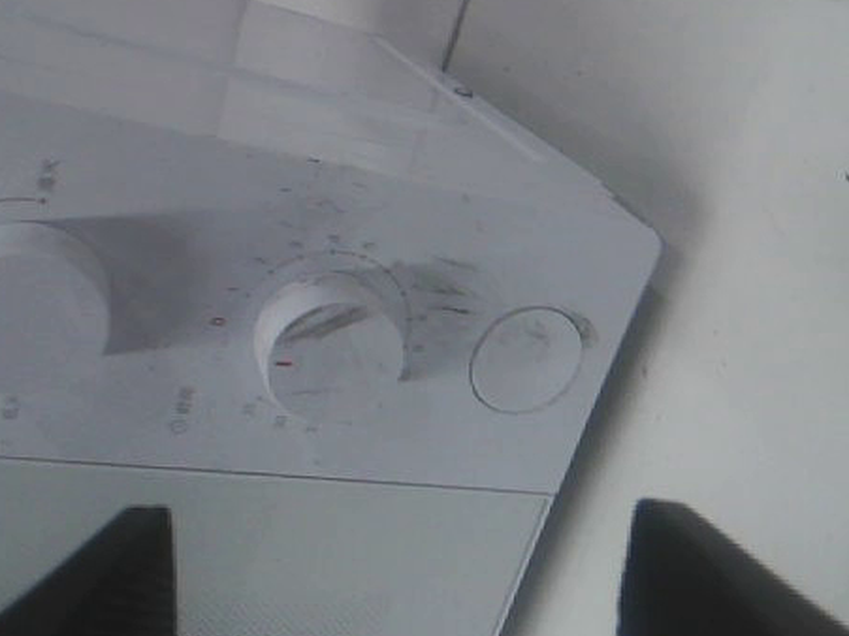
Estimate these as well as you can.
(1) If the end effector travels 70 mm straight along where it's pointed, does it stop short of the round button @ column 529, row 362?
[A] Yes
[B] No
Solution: A
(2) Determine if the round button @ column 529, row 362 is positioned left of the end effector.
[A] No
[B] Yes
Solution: A
